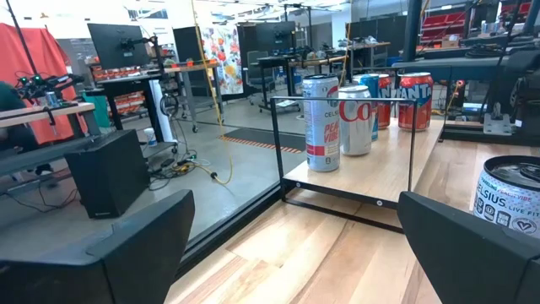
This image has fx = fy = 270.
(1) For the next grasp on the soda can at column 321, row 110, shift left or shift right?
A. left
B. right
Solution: B
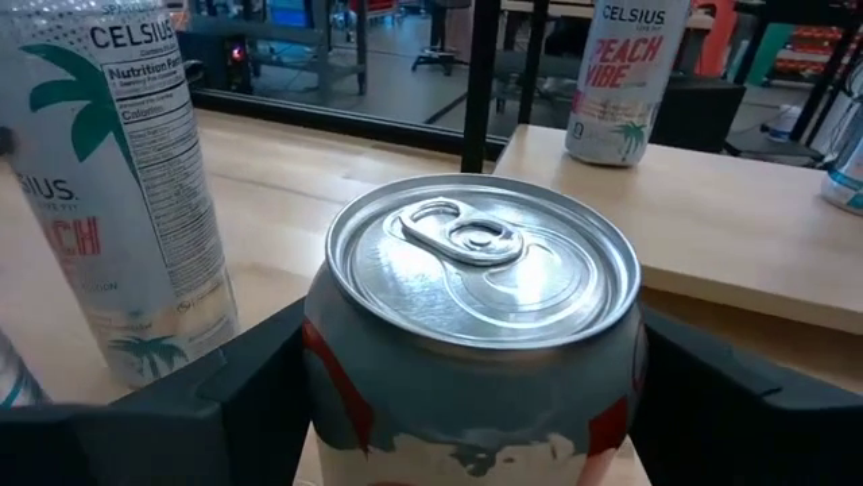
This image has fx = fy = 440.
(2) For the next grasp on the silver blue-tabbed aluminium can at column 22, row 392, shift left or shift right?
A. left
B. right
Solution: A
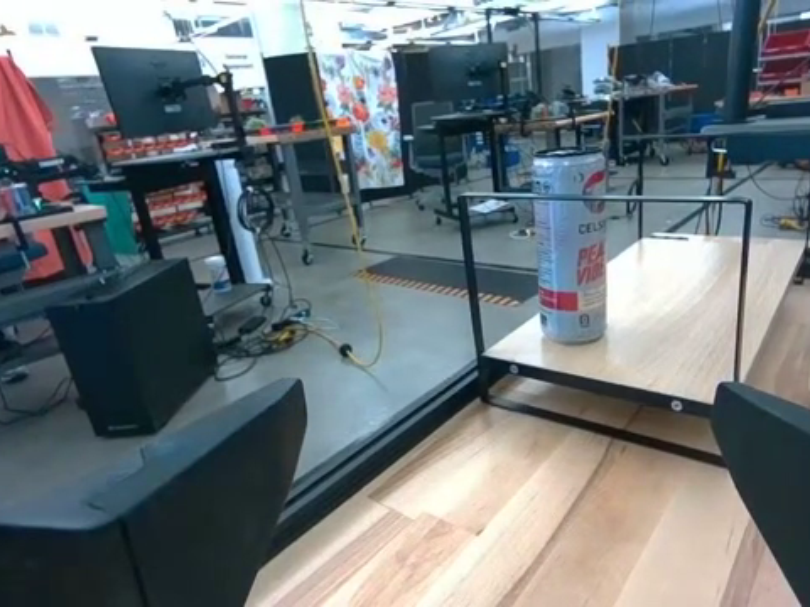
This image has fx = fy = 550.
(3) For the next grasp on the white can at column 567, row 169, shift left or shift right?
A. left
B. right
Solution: B
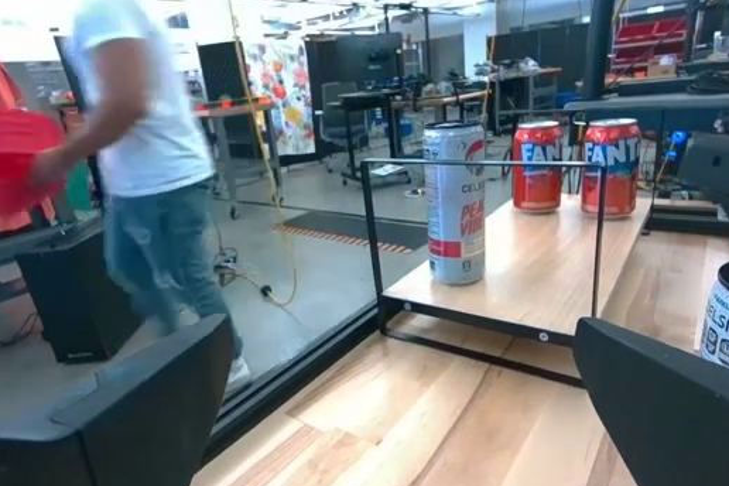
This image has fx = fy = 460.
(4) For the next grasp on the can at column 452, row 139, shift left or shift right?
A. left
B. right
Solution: B
